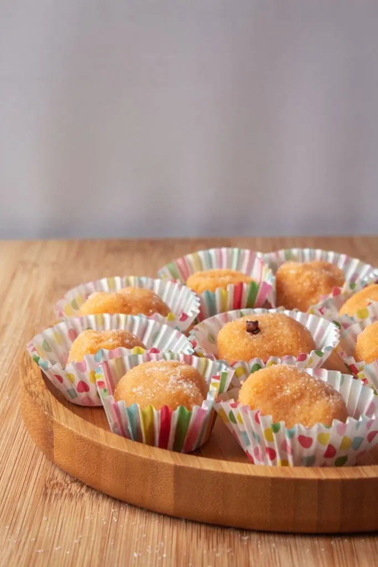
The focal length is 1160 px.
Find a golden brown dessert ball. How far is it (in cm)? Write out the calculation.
Location: (293, 396)
Opposite edges: (243, 385), (346, 410)
Apparent size = √((346 - 243)² + (410 - 385)²) = 106 px
True size ≈ 3.2 cm
Distance = focal length · true size / apparent size = 1160 · 3.2 / 106 = 35.0 cm
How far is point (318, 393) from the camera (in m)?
0.35
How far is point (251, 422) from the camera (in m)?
0.34
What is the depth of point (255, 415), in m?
0.34
